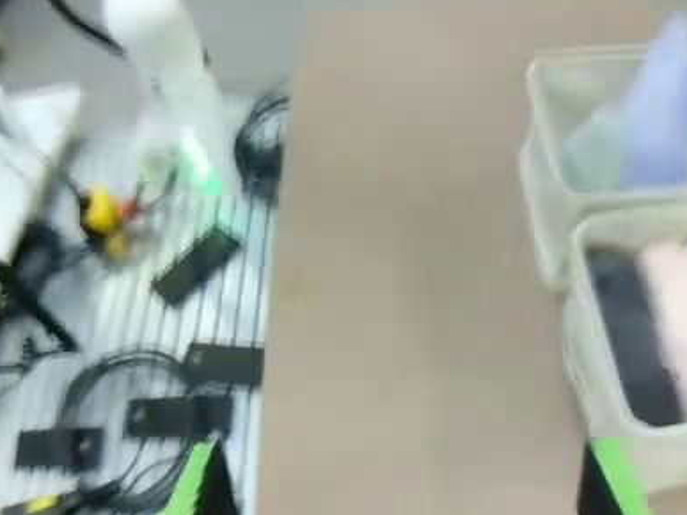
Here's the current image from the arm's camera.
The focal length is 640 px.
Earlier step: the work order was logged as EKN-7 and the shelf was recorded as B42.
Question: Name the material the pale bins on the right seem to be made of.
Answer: Plastic

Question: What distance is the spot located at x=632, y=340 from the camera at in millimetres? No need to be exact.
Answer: 512 mm

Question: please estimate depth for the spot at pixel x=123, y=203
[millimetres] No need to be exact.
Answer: 1028 mm

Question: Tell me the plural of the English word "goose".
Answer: The plural of "goose" is "geese".

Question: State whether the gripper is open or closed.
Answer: Open

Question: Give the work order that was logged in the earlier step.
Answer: EKN-7

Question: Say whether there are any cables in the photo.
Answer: Yes, there are black cables in the photo.

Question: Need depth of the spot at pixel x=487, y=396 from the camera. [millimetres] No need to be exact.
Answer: 609 mm

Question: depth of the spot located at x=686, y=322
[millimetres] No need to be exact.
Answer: 524 mm

